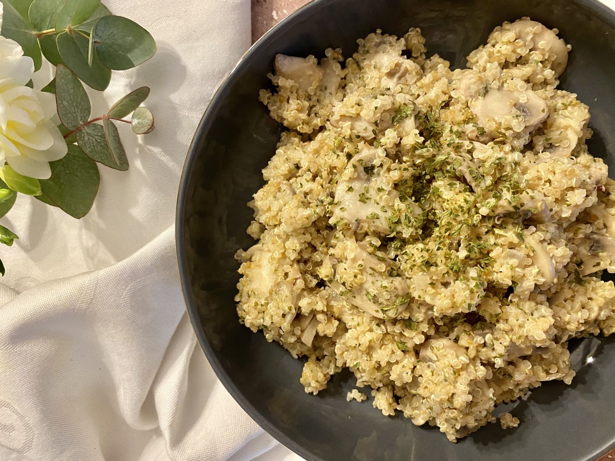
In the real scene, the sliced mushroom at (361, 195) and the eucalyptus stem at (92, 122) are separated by 12.4 cm, point to point.
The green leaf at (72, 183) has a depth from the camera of 28.2 cm.
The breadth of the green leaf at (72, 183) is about 2.5 cm.
